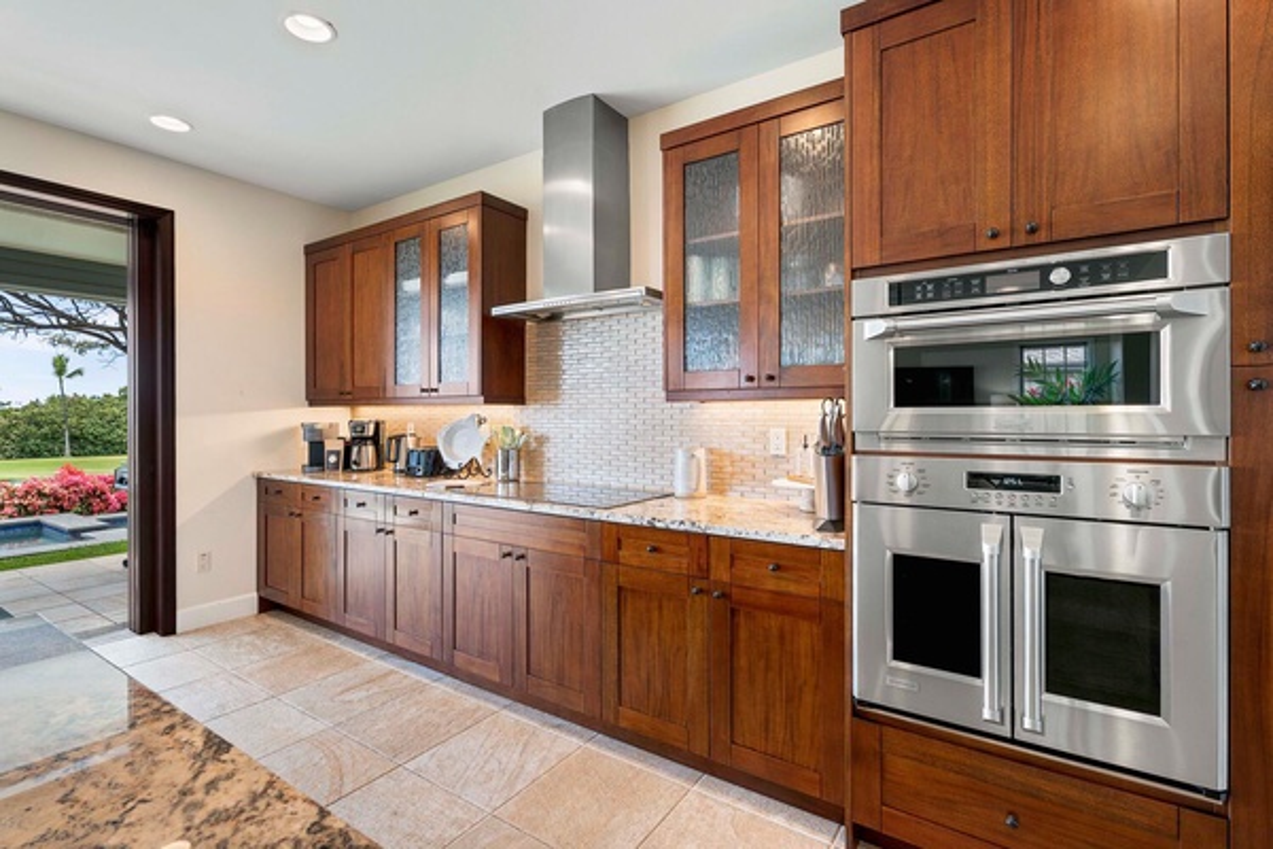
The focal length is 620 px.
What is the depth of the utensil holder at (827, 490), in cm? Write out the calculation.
Endpoints: (828, 453), (828, 530)
Physical span ≈ 26.3 cm
Apparent span = 530 - 453 = 77 px
Depth = focal length · physical span / apparent span = 620 · 26.3 / 77 = 211.8 cm
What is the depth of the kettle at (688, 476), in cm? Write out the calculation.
Endpoints: (690, 448), (690, 497)
Physical span ≈ 22.5 cm
Apparent span = 497 - 448 = 49 px
Depth = focal length · physical span / apparent span = 620 · 22.5 / 49 = 284.7 cm
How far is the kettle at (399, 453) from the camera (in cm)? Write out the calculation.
Endpoints: (402, 433), (402, 474)
Physical span ≈ 27.2 cm
Apparent span = 474 - 433 = 41 px
Depth = focal length · physical span / apparent span = 620 · 27.2 / 41 = 411.3 cm
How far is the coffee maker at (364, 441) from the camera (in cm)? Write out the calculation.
Endpoints: (364, 418), (364, 471)
Physical span ≈ 34.9 cm
Apparent span = 471 - 418 = 53 px
Depth = focal length · physical span / apparent span = 620 · 34.9 / 53 = 408.3 cm
